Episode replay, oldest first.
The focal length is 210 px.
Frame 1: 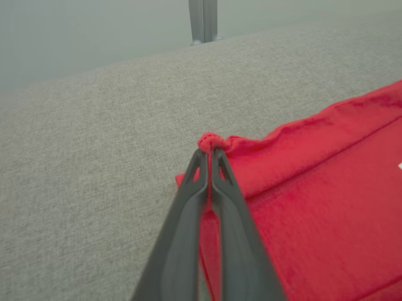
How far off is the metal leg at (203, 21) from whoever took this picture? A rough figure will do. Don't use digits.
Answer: fifty-three centimetres
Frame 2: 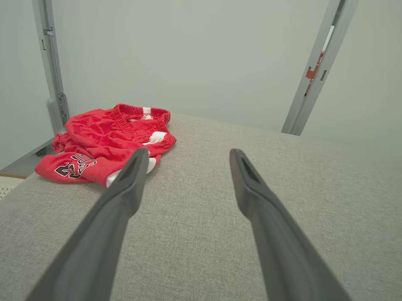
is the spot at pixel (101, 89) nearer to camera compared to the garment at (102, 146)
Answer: no
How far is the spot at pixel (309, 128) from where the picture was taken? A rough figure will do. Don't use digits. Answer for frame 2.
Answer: eighty-one centimetres
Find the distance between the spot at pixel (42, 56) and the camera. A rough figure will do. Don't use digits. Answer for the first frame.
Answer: forty-seven centimetres
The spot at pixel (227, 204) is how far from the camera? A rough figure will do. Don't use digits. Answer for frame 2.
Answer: twenty-seven centimetres
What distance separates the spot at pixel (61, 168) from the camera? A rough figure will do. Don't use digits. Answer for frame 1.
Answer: fifteen centimetres
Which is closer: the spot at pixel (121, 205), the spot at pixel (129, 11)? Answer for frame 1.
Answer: the spot at pixel (121, 205)
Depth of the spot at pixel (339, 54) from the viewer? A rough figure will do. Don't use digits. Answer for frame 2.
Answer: sixty-seven centimetres
